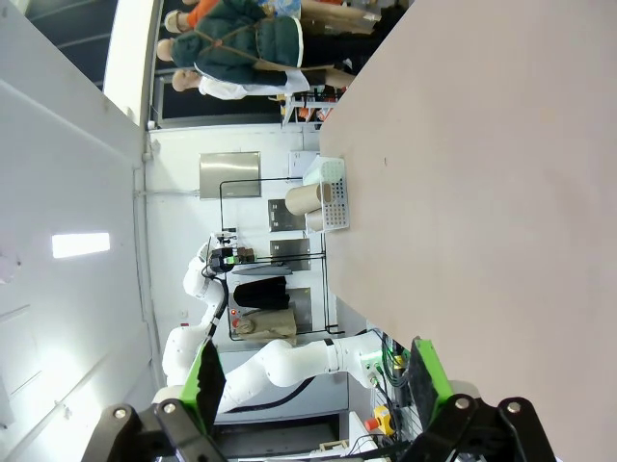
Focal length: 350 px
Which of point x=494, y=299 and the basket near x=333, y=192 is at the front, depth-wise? point x=494, y=299
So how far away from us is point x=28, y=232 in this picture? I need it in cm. approximately 168.4 centimeters
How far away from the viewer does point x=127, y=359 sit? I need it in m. approximately 3.241 meters
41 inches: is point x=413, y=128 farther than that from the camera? no
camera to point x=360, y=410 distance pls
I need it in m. approximately 3.841 meters
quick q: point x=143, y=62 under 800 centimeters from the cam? yes
